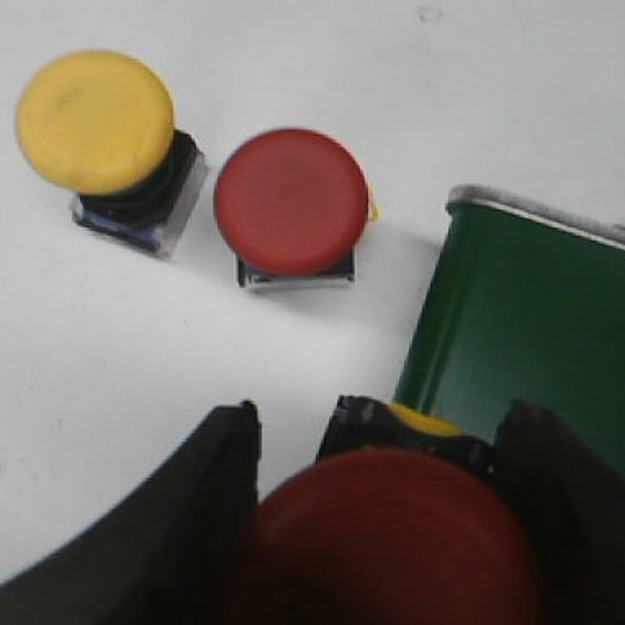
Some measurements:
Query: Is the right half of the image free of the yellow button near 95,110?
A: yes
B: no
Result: A
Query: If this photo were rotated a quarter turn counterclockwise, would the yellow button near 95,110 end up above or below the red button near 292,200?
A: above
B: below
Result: B
